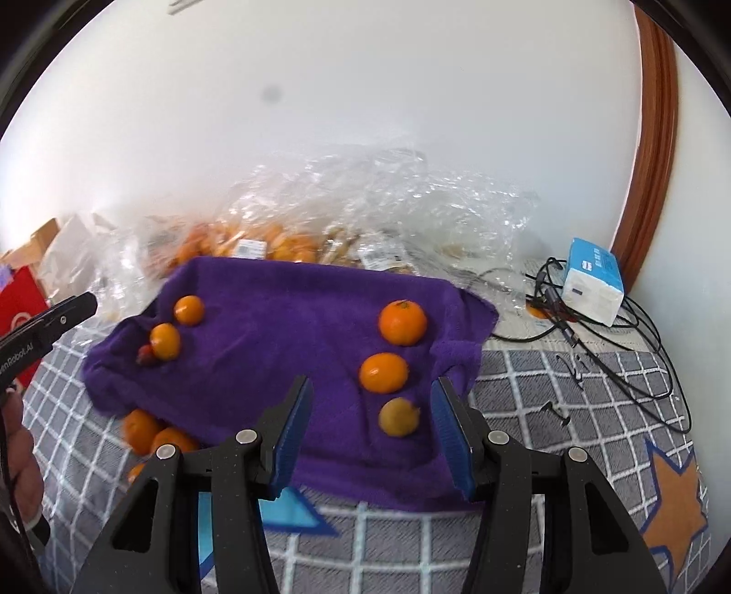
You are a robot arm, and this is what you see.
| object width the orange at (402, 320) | 44 mm |
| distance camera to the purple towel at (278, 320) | 280 mm |
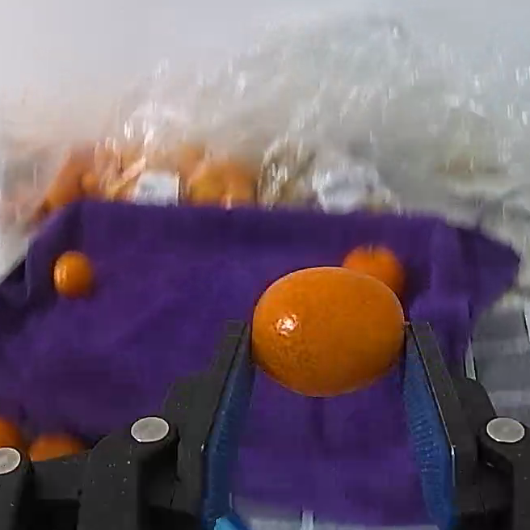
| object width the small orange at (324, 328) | 34 mm |
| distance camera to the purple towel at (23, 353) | 301 mm |
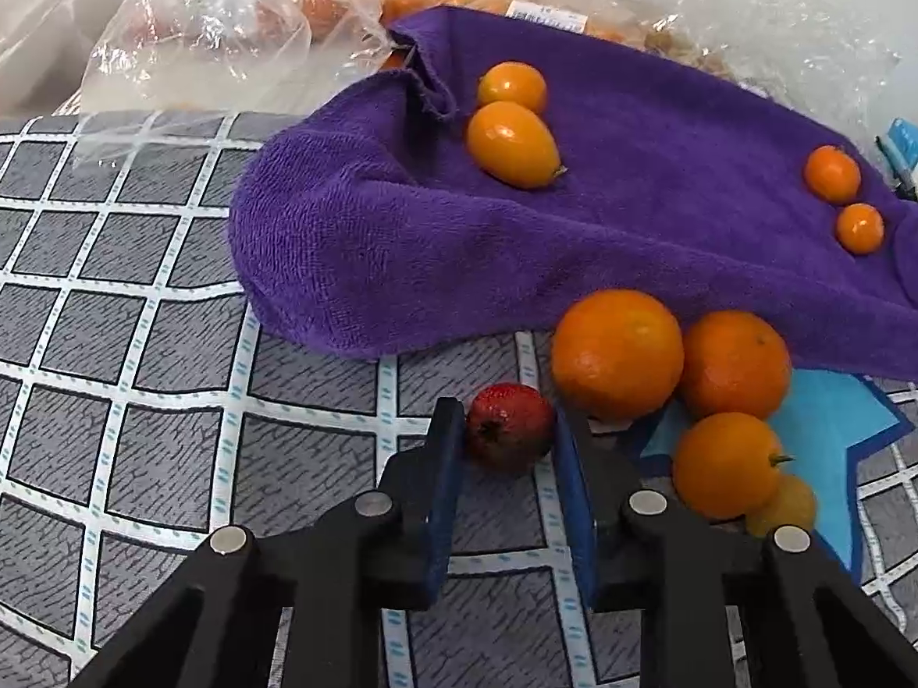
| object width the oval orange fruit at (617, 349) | 38 mm |
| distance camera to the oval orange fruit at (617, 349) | 124 mm |
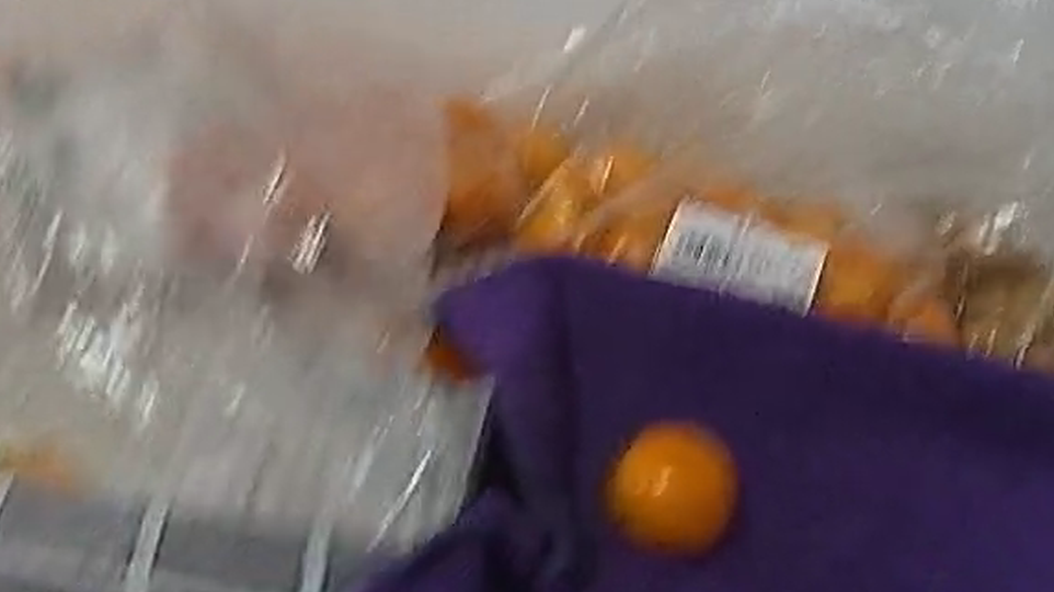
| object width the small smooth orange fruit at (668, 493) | 34 mm |
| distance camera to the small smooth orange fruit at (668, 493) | 294 mm |
